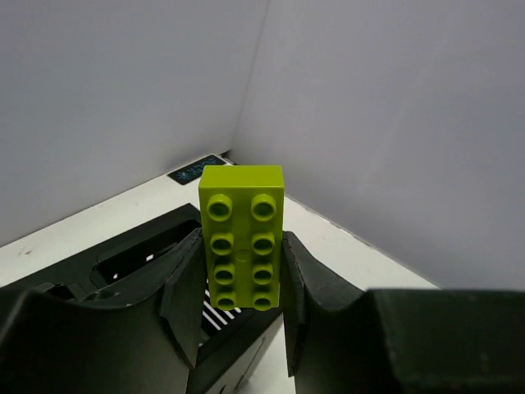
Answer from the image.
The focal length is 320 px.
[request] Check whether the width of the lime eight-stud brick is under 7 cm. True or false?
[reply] true
